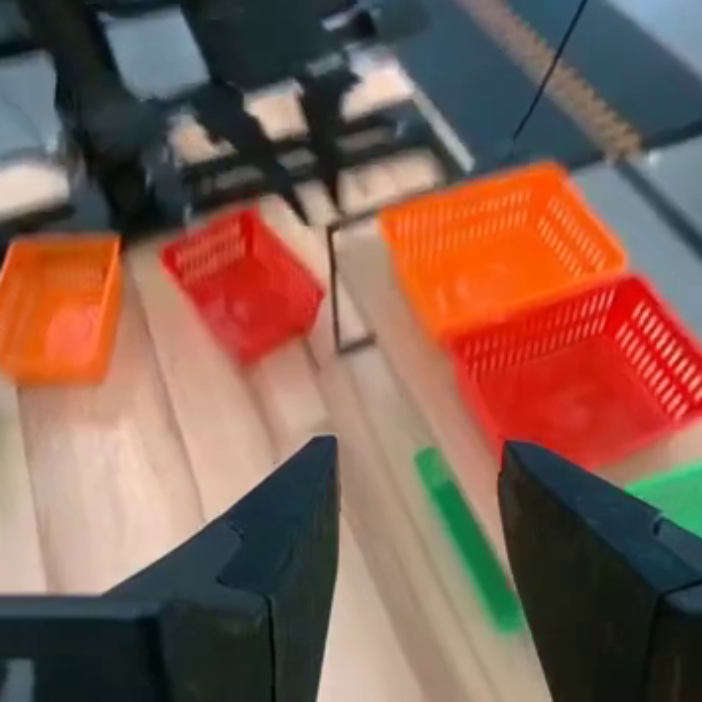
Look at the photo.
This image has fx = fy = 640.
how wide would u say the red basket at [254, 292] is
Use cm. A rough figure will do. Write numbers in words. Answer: Eleven centimetres.
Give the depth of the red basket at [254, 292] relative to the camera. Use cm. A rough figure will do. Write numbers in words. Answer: Sixty-nine centimetres.
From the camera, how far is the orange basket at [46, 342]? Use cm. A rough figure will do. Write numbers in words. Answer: Sixty-six centimetres.
